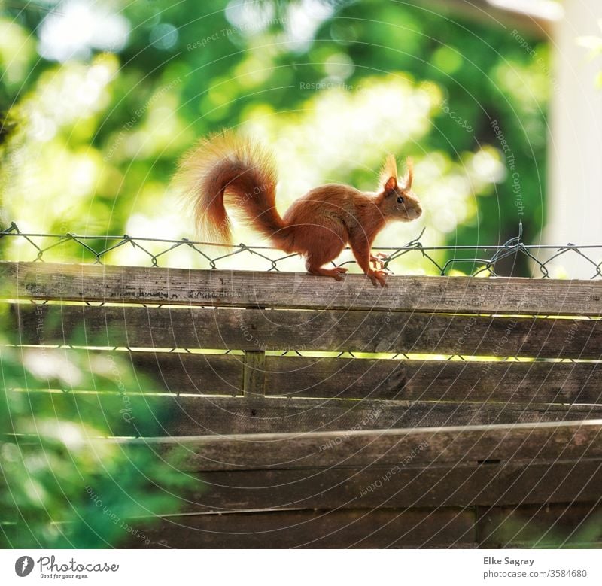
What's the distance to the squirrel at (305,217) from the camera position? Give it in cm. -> That's 143.8cm.
